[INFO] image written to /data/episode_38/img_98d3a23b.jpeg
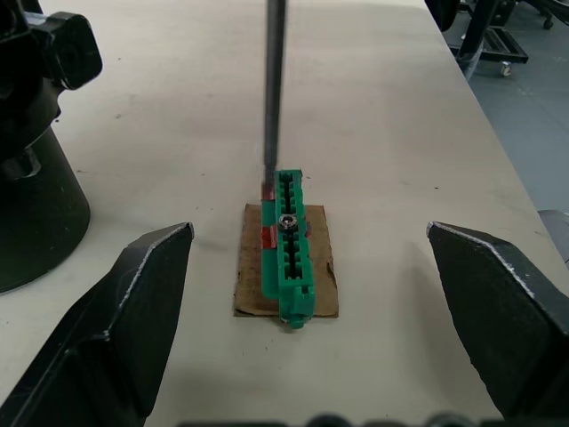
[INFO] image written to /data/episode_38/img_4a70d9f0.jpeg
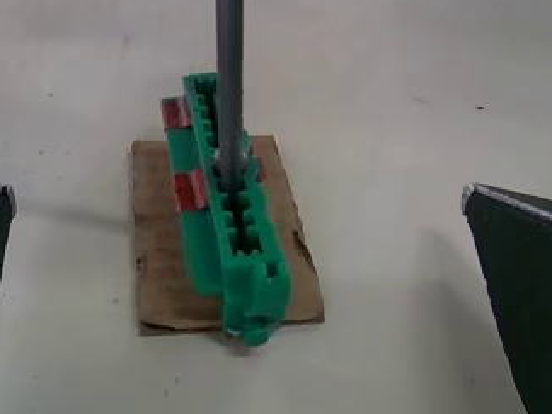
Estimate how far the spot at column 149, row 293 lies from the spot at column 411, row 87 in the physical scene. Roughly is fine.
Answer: 3 inches
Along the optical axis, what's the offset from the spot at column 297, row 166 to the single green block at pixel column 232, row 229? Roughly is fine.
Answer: -1 inch
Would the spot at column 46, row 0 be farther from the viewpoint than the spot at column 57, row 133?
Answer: yes
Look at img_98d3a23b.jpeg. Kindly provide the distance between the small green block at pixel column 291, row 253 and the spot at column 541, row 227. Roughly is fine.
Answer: 3 inches
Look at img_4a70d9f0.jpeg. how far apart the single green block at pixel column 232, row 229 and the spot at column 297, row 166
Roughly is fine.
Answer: 1 inch
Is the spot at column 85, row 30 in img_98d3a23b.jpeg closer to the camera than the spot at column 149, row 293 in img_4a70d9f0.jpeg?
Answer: yes
